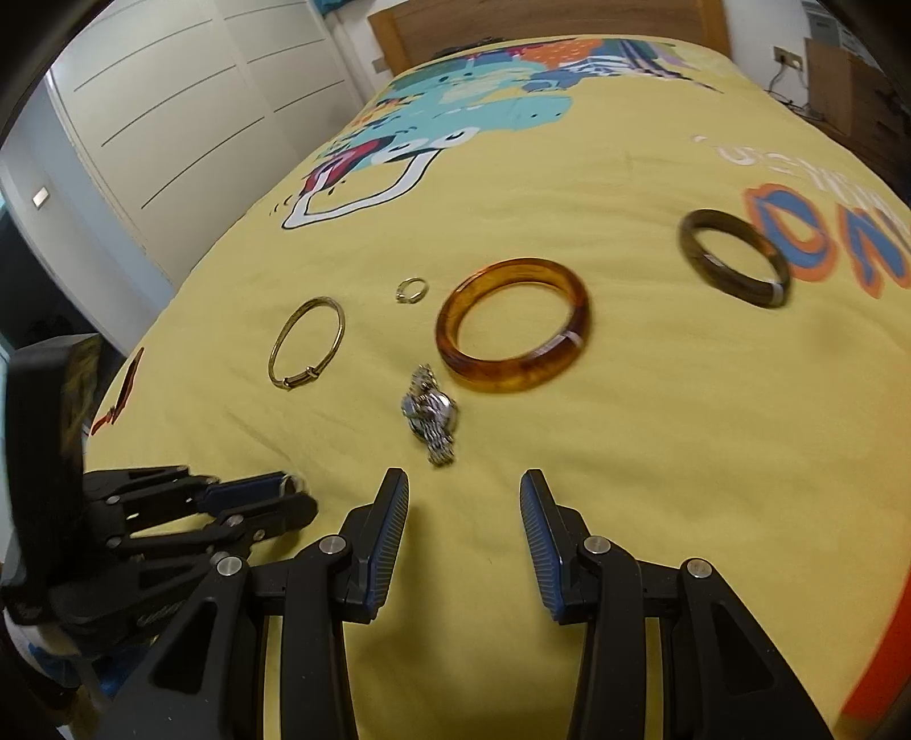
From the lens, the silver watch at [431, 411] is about 15.3 centimeters away.
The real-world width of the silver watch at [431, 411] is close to 2.2 centimeters.
